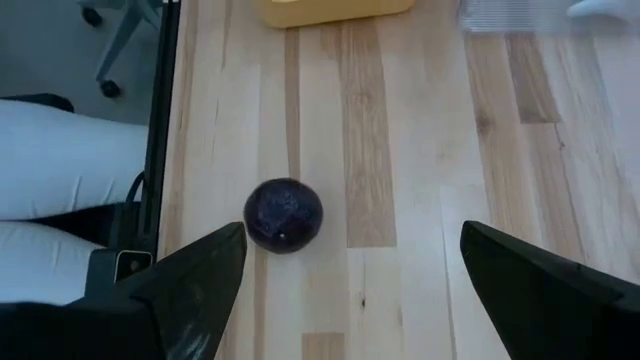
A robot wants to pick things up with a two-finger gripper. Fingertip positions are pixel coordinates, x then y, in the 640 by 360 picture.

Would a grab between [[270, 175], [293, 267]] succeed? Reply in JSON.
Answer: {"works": true}

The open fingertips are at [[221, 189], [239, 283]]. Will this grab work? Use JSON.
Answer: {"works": false, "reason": "misses"}

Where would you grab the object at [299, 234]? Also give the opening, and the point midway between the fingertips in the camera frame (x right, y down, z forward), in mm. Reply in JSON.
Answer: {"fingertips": [[256, 258], [316, 180]], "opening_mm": 87, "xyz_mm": [-32, 33, 289]}

